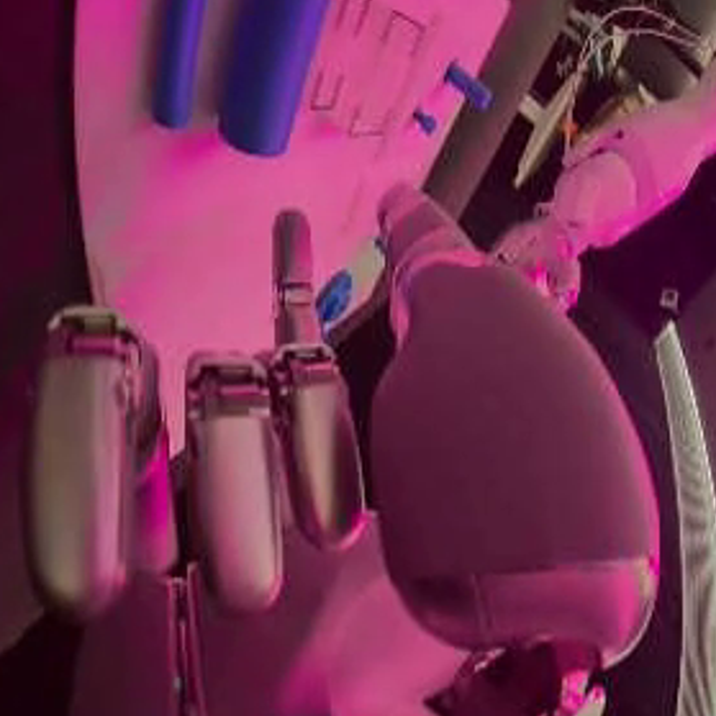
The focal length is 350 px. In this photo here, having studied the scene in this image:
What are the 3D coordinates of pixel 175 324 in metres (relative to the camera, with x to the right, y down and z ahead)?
(-0.115, -0.015, 0.200)

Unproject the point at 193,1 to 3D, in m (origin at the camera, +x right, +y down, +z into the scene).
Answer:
(-0.053, -0.089, 0.078)

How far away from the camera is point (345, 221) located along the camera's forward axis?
0.992ft

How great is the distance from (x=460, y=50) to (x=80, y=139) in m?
0.309

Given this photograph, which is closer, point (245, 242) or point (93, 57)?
point (93, 57)

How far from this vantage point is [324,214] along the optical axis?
0.877ft

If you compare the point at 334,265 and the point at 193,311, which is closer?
the point at 193,311

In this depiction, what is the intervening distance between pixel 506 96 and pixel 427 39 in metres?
0.360

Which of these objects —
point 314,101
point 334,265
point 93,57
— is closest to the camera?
point 93,57

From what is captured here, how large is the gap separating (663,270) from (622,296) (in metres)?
0.429

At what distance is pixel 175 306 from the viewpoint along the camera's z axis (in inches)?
7.49

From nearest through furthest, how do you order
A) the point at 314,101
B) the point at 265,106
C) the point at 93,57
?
the point at 93,57 < the point at 265,106 < the point at 314,101

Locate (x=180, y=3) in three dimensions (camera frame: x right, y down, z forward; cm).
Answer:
(-5.8, -8.9, 7.7)

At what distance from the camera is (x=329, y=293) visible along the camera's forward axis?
14.22 inches

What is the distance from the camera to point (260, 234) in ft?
0.710

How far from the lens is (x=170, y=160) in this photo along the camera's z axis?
0.419 ft

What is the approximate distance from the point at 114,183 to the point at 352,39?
134 mm

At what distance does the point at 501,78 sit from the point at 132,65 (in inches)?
19.24

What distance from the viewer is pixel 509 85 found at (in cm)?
45.3

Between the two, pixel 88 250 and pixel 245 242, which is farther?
pixel 245 242

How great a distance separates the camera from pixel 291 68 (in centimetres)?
11.1

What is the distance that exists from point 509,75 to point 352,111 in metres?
0.397

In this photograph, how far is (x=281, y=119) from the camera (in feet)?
0.406
